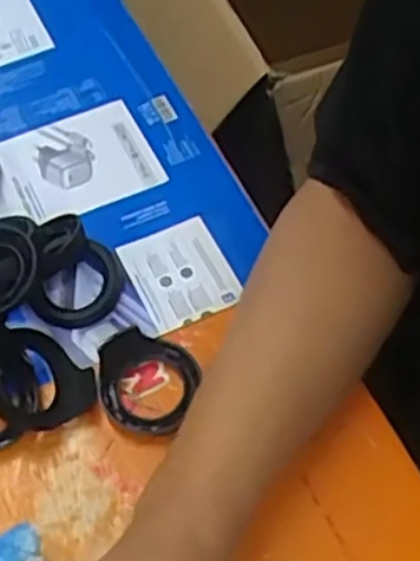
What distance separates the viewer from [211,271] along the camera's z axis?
530mm

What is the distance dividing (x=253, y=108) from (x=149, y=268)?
250 mm

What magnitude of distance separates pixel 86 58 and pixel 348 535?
420mm

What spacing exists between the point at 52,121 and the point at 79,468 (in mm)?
283

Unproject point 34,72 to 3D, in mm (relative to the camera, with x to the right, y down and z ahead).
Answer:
(-138, -163, 640)

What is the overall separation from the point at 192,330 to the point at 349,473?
0.13m

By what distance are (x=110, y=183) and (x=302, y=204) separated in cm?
16.4

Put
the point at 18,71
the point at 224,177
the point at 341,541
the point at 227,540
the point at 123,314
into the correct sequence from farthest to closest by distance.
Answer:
the point at 18,71 → the point at 224,177 → the point at 123,314 → the point at 341,541 → the point at 227,540

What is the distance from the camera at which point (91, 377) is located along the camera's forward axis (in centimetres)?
47.5

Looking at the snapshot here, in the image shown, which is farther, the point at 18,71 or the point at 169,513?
the point at 18,71

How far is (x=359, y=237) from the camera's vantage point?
0.46m

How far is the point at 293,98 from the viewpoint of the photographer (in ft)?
2.36

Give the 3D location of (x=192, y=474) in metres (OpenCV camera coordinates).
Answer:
(-0.009, 0.097, 0.390)

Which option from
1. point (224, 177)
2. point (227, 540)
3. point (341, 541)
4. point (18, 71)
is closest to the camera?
point (227, 540)

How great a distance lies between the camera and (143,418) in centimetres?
46.8

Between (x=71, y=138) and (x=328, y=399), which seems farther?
(x=71, y=138)

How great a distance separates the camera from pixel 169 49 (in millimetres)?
823

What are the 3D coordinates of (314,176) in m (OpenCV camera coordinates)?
(0.063, -0.062, 0.486)

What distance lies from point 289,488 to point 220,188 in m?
0.23

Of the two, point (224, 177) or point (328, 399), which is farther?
point (224, 177)

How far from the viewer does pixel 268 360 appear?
16.88 inches

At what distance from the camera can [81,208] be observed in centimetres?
56.4

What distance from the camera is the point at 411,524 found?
1.426 ft
